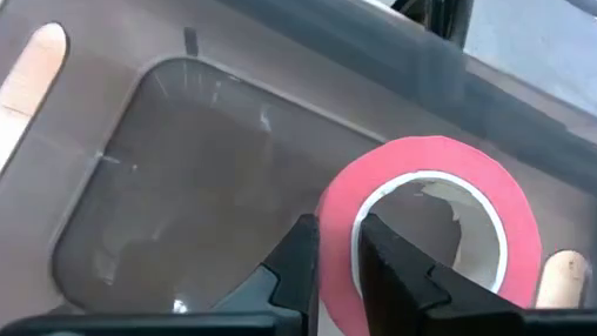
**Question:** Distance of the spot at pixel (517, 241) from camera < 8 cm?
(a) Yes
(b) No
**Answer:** b

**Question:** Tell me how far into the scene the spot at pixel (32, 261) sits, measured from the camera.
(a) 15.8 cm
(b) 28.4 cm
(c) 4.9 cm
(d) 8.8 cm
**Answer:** a

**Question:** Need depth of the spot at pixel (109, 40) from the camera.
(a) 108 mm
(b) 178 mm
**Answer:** b

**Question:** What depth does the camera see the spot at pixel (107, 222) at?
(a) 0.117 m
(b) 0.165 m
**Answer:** b

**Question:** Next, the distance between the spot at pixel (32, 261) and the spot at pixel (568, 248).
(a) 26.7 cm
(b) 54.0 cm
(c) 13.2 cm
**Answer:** a

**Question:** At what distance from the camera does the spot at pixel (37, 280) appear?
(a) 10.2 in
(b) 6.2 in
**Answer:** b

